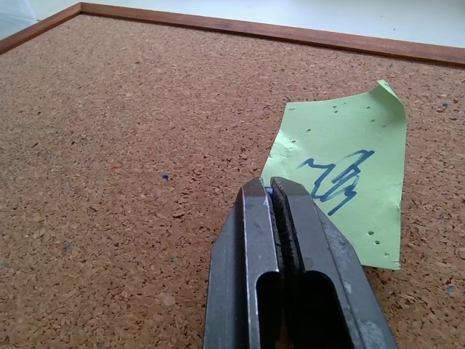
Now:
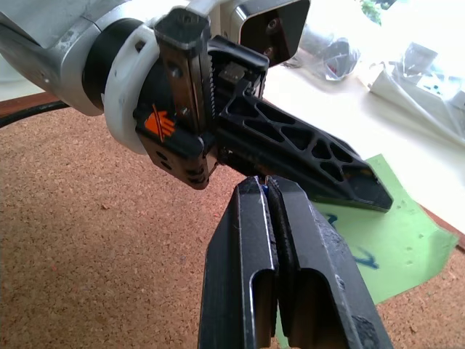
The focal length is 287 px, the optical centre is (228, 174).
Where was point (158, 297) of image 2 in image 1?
[24, 327]
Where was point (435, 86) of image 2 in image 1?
out of view
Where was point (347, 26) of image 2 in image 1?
out of view
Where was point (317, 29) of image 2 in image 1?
out of view
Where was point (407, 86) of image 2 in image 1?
out of view
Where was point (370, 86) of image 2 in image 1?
out of view
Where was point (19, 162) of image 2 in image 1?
out of view
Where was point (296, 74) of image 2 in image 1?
out of view
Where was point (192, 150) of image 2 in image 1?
moved
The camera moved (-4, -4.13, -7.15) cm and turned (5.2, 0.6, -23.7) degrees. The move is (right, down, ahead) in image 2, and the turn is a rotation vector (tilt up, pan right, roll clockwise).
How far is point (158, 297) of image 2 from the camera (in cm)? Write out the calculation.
In image 1: (24, 327)
Lens distortion: small
Without the rotation = (24, 327) rotated by (-5.2, -0.6, 23.7) degrees = (-41, 260)
Shift in x = -41 - 158 = -199 px
Pixels from centre = -41 - 228 = -269 px
Depth = (focal length * move right - pixels from centre * move ahead) / shift = (287 * (-4) - (-269) * (-7.15)) / (-199) = (-1148 - 1923.35) / (-199) = -3071.35 / (-199) = 15.4 cm
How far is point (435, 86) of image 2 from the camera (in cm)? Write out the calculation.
In image 1: out of view, so can't triangulate
Depth: about 37.8 cm
